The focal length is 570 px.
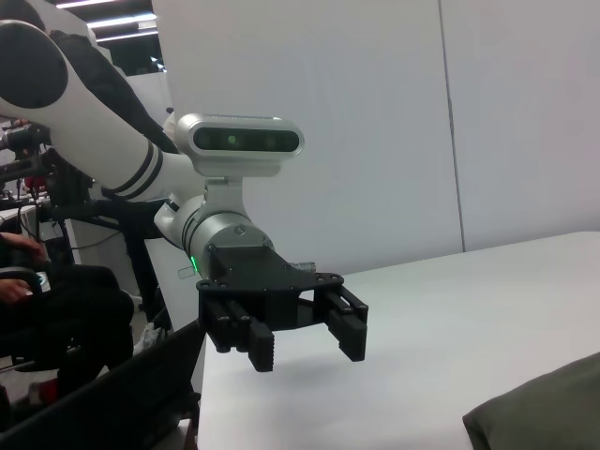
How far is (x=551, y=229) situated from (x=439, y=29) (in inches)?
14.43

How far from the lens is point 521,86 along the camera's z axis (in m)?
0.884

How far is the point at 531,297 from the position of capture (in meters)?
0.635

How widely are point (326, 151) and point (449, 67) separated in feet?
0.736

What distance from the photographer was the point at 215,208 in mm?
474

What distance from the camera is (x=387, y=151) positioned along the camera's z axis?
0.882m

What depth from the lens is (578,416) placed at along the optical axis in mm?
376

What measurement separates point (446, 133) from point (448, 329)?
0.397m

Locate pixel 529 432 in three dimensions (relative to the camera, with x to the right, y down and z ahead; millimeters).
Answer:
(144, 133, 369)

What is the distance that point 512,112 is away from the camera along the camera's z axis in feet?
2.920

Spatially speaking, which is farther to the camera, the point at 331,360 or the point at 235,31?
the point at 235,31

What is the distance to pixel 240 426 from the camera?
45.9cm

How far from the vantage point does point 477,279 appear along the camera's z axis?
73.6 cm

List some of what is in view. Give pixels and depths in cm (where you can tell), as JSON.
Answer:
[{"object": "shirt", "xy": [544, 412], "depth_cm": 38.7}, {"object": "seated person", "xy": [56, 310]}]

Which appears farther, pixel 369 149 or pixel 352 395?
pixel 369 149

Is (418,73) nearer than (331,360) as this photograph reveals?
No

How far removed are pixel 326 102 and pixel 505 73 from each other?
0.279m

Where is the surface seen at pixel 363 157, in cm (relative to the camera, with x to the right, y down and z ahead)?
(8.9, -10.6, 88.1)
